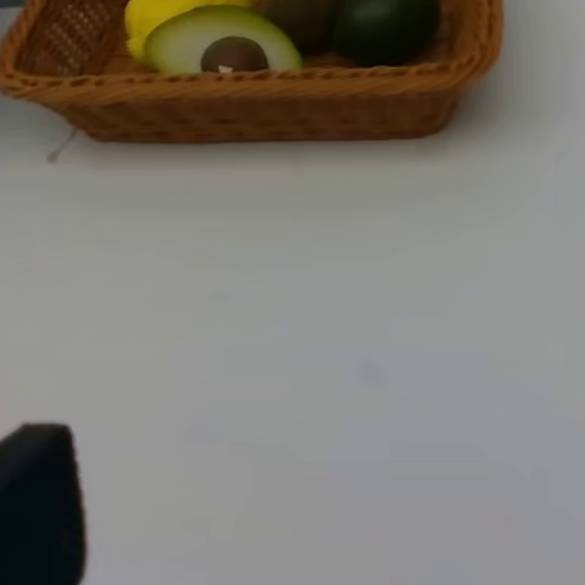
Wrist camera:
Relative to the jaws, the side-to-side position of the orange basket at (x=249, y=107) is 8 centimeters to the left.
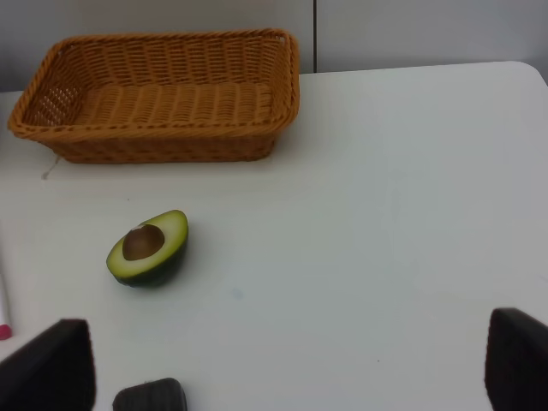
Relative to the jaws, the side-to-side position of the halved avocado is 10 centimeters to the left.
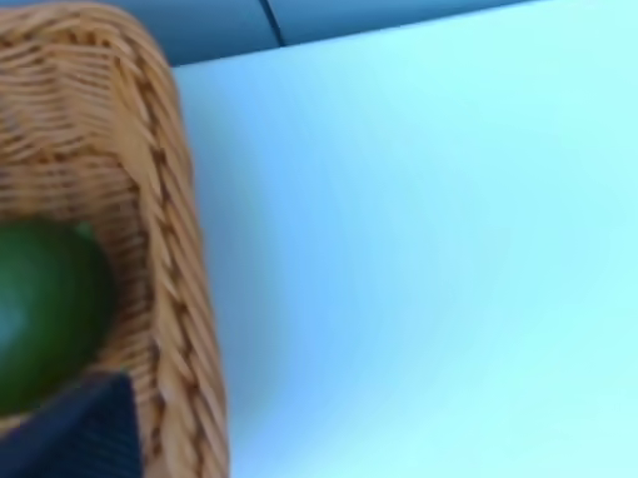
Relative to the jaws, the side-to-side position of the whole avocado at (x=36, y=309) is 12 centimeters to the left.
